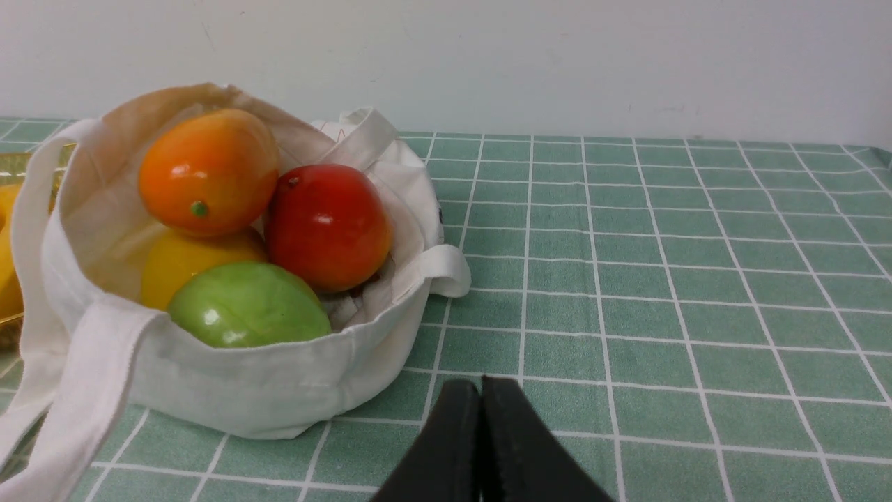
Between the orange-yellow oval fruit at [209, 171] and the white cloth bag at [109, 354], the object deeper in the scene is the orange-yellow oval fruit.
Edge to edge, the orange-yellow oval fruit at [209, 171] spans 7.4 cm.
